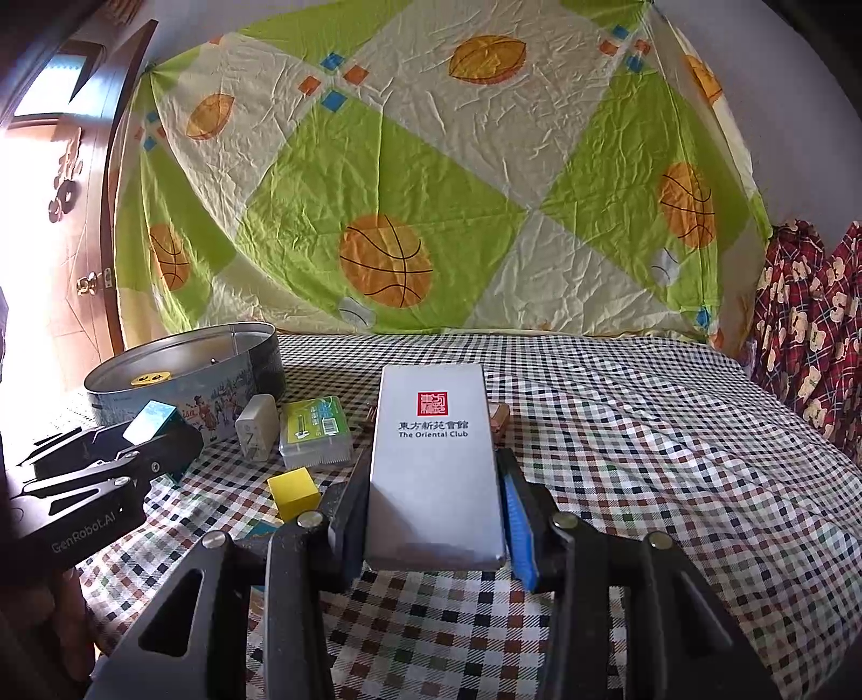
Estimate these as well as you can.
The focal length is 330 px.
Of the right or left border of the picture, which does the yellow brick at (294, 492) sit away from?
right

If the yellow brick at (294, 492) is the target, which direction of camera turn would correct the aim, left or right?
left

